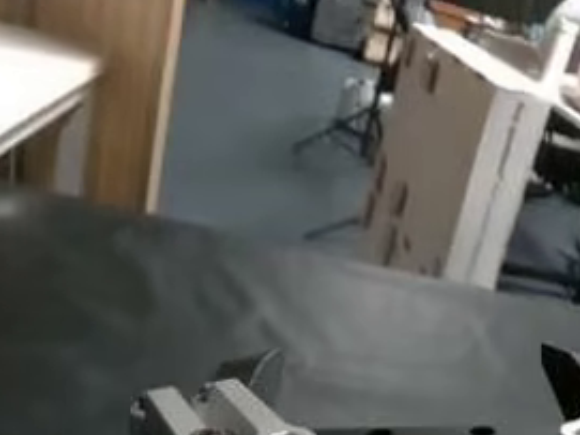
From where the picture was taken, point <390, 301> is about 0.58 m away.
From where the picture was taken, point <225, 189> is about 2.82 m away.
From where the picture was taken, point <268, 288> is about 0.56 m away.
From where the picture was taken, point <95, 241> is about 0.57 m away.
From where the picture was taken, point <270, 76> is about 4.69 m away.
